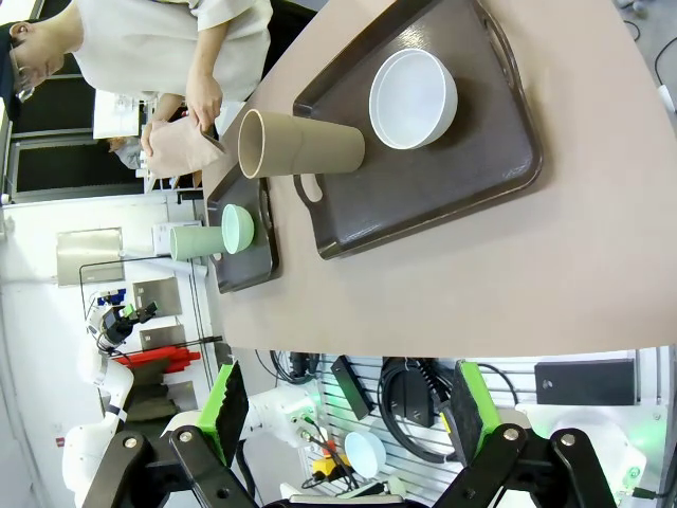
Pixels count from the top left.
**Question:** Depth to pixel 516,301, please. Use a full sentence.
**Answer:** Pixel 516,301 lies at roughly 36.7 cm from the camera.

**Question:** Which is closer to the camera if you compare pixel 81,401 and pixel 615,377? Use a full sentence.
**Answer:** Between pixel 81,401 and pixel 615,377, the one closer to the camera is pixel 615,377.

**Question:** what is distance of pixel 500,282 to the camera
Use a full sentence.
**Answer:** Seen from the camera, pixel 500,282 lies at a depth of 38.3 cm.

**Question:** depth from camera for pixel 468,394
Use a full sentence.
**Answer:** The range from the camera to pixel 468,394 is 11.4 cm.

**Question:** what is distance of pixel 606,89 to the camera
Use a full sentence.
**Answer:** Along the camera's viewing axis, pixel 606,89 is 25.8 cm out.

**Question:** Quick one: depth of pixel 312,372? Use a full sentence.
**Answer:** Pixel 312,372 sits 99.0 cm from the camera.

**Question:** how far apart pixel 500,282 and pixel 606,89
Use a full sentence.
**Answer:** Pixel 500,282 and pixel 606,89 are 22.5 cm apart.

